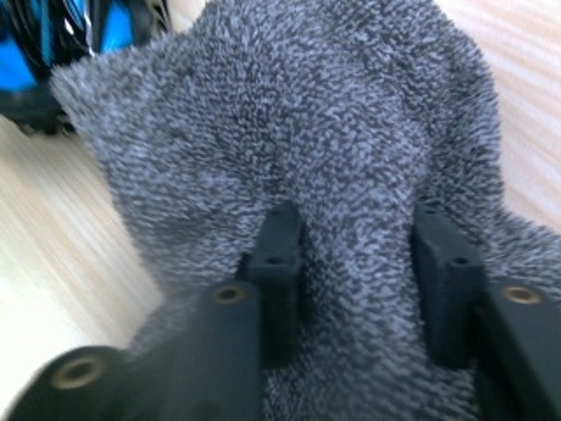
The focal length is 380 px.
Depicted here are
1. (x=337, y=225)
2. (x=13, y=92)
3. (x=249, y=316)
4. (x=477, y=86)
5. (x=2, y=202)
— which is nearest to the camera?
(x=249, y=316)

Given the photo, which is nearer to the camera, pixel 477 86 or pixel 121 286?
pixel 477 86

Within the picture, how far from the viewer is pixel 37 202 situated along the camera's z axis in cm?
15.3

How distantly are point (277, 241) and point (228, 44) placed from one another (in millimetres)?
61

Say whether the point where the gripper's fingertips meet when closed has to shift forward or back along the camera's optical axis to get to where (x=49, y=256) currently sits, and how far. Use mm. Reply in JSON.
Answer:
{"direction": "forward", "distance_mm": 34}

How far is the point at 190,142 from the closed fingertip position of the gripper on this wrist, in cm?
5.2

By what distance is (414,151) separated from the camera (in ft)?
0.308

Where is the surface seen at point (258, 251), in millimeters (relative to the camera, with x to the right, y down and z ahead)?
(-4, 9, 80)

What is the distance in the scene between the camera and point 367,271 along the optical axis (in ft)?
0.268

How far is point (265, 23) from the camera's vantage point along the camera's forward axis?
0.346ft

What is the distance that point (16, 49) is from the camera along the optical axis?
142mm

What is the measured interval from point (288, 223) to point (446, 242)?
3.6 cm

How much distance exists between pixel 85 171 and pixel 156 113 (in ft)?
0.195

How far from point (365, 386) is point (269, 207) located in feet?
0.163

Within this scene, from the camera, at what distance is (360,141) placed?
0.302 feet

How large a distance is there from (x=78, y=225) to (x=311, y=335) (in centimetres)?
10.4

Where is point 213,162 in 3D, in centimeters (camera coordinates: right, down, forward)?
(-1.9, -1.4, 11.0)

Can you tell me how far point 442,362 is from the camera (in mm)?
75

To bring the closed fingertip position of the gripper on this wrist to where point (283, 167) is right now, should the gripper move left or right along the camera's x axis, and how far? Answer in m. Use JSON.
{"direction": "left", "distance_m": 0.019}

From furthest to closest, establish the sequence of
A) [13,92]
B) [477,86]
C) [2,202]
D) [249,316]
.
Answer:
[2,202] > [13,92] > [477,86] > [249,316]

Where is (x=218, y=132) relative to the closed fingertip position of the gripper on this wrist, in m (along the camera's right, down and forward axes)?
(-0.037, -0.029, 0.000)

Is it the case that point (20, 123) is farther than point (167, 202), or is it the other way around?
point (20, 123)

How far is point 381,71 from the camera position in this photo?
104mm

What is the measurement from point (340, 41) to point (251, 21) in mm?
25

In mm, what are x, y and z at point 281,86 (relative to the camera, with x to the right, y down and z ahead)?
(0, -33, 101)

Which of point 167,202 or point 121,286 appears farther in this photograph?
point 121,286

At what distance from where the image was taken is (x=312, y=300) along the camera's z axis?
0.284 ft
